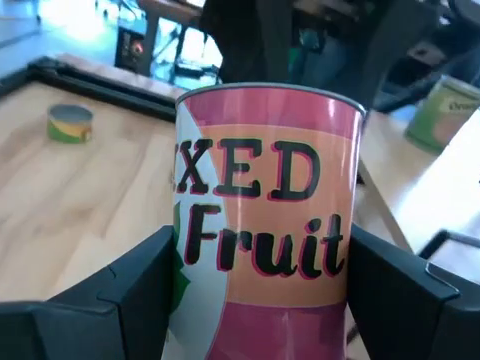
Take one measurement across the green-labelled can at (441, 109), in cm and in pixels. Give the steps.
Real size ≈ 6.2 cm
Edge pixels: (427, 97), (460, 126)
Size in the image = √((460 − 427)² + (126 − 97)²) = 44 px
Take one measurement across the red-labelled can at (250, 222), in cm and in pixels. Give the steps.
Real size ≈ 4.7 cm
Edge pixels: (174, 219), (349, 227)
Size in the image = √((349 − 174)² + (227 − 219)²) = 175 px
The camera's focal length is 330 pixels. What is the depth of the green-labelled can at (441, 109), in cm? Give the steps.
Distance = focal length × real size / size in the image = 330 × 6.2 / 44 = 46.5 cm
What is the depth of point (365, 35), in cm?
14.5
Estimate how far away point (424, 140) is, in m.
0.47
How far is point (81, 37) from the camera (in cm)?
323.5
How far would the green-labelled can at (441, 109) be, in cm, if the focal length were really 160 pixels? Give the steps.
Distance = focal length × real size / size in the image = 160 × 6.2 / 44 = 22.5 cm
